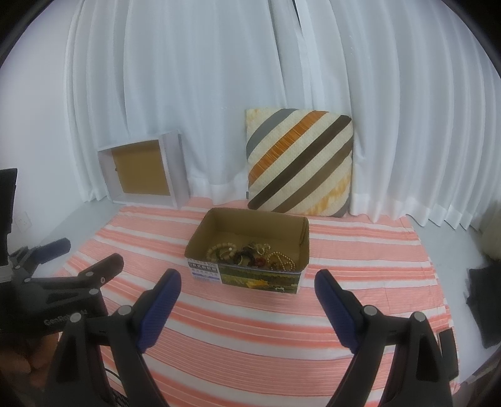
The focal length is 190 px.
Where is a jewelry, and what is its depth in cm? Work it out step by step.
Pixel: (221, 252)
Edges: (206, 253), (236, 251)
Apparent size = sqrt((236 - 206)**2 + (253 - 251)**2) = 30 px
Physical size ~ 8.8 cm
Distance = focal length * physical size / apparent size = 190 * 8.8 / 30 = 55.7 cm
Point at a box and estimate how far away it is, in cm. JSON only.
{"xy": [239, 226], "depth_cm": 60.3}
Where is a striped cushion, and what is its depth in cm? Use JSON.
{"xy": [298, 151], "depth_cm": 60.5}
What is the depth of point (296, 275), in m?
0.39
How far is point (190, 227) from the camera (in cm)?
67.0
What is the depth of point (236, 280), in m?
0.44
